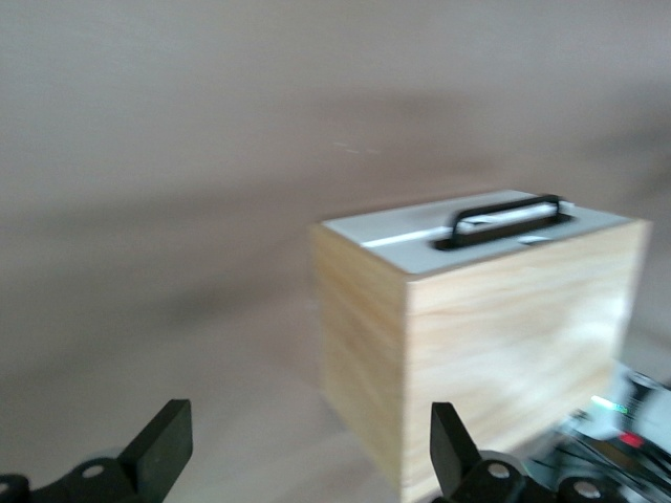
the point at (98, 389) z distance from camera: 45 centimeters
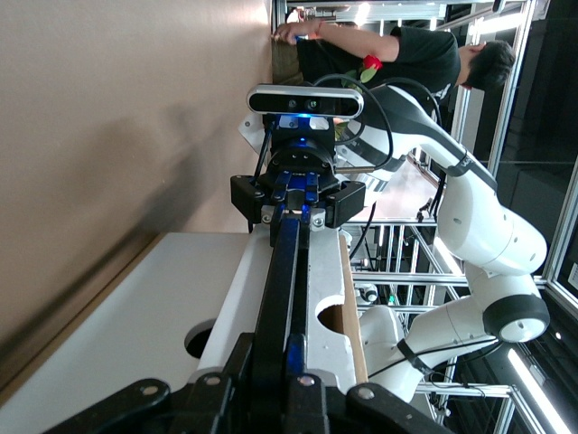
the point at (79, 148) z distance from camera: 26 centimeters
